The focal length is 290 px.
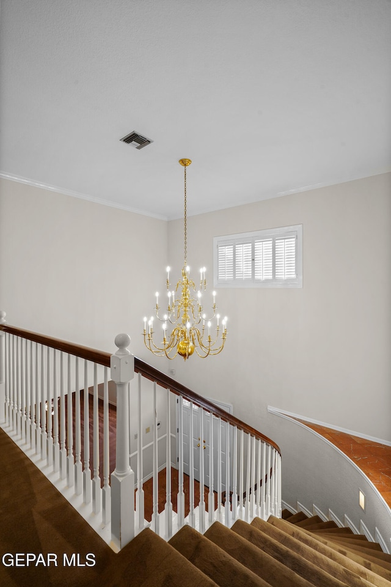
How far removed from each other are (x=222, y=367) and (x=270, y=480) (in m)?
2.14

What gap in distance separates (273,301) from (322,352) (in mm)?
977

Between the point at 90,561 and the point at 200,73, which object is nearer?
the point at 90,561

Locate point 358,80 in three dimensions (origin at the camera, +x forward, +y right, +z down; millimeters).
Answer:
(1990, 1122, -1467)

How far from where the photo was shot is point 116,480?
1.37 meters

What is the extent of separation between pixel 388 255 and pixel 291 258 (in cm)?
118

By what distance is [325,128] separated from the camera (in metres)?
2.54

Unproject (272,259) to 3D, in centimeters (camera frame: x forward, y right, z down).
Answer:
(436, 117, -51)

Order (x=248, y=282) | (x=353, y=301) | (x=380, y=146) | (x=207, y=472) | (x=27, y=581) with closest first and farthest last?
(x=27, y=581)
(x=380, y=146)
(x=353, y=301)
(x=248, y=282)
(x=207, y=472)

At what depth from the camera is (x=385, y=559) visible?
7.08 feet

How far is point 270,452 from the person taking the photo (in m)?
2.83

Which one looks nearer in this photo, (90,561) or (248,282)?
(90,561)

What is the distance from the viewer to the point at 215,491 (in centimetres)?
519

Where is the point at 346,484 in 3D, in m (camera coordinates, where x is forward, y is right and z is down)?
(3.33, 1.73, 2.20)

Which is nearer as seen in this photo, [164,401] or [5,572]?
[5,572]

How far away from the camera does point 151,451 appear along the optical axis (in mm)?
5598

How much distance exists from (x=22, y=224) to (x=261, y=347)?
376 cm

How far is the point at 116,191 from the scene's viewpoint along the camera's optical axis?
4.19 m

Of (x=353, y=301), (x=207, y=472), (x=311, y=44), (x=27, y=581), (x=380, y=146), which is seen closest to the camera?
(x=27, y=581)

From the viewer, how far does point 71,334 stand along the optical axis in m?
4.21

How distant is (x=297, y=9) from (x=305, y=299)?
124 inches

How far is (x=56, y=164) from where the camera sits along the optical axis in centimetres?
330

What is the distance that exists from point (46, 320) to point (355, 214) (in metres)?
4.26
